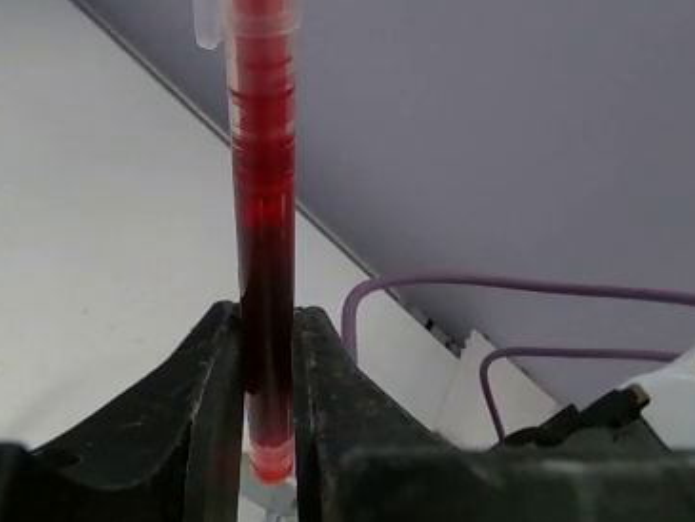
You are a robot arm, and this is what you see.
The spot at <0, 332> — depth? Give it in cm. Reply in plain English.
=> The camera's distance to the spot at <0, 332> comes out to 46.2 centimetres.
The spot at <461, 122> — depth? Give it in cm. Reply in plain English.
=> The camera's distance to the spot at <461, 122> comes out to 75.2 centimetres.
The spot at <179, 136> — depth? Give it in cm. Reply in plain English.
=> The camera's distance to the spot at <179, 136> comes out to 73.6 centimetres.
The spot at <404, 427> — depth? Give it in cm. Reply in plain English.
=> The camera's distance to the spot at <404, 427> comes out to 8.6 centimetres.
The spot at <31, 4> — depth? Give it in cm. Reply in plain English.
=> The camera's distance to the spot at <31, 4> comes out to 72.1 centimetres.
